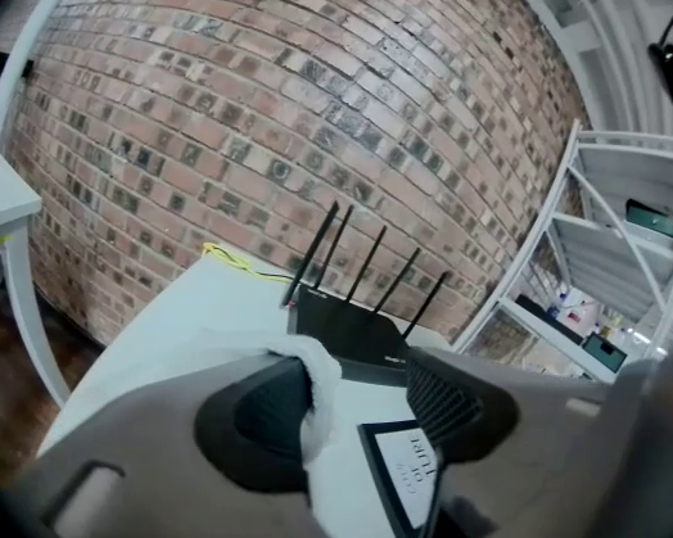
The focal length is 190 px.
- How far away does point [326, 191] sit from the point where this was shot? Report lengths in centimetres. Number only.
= 44.3
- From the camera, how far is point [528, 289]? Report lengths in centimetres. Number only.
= 75.6
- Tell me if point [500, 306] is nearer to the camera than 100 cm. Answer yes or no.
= Yes.
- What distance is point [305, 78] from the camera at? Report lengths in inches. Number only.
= 12.9
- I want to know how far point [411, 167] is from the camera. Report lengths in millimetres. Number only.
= 443
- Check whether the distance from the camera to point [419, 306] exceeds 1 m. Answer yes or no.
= No.
